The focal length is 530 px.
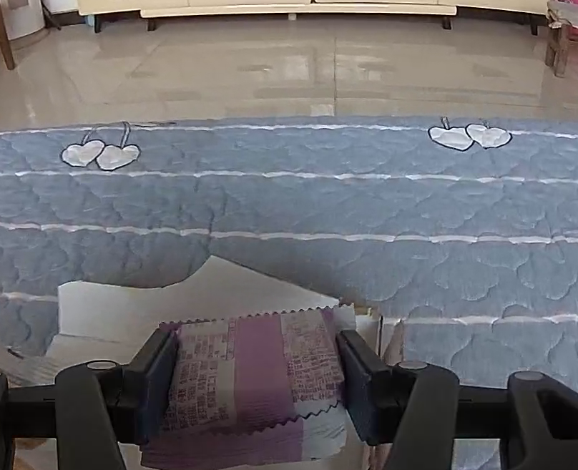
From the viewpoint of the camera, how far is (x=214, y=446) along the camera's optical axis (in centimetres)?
11.9

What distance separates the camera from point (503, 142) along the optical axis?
37.6 centimetres

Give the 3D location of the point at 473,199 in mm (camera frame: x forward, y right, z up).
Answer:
(324, 117, 22)

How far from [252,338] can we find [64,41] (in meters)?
2.662

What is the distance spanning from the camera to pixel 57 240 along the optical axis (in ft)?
1.006

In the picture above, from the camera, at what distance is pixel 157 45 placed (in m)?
2.190

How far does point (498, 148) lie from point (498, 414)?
321 mm

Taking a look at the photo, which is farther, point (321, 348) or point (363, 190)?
point (363, 190)

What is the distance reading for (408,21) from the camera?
2.348 meters

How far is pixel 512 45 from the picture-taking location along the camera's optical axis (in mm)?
2085

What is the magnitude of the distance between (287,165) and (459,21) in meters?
2.350

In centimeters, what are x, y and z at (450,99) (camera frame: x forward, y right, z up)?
(166.5, 53.5, 44.2)

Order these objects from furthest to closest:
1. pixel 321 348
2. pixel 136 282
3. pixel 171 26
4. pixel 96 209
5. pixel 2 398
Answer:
pixel 171 26, pixel 96 209, pixel 136 282, pixel 321 348, pixel 2 398

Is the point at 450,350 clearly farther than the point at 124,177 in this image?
No

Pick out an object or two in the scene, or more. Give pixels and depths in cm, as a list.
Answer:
- purple snack packet [259,368]: 12.4 cm
- white box [116,318]: 24.7 cm

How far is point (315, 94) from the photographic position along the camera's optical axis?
1702mm

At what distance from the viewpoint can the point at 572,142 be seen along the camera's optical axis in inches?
14.84

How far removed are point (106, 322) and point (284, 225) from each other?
118 mm
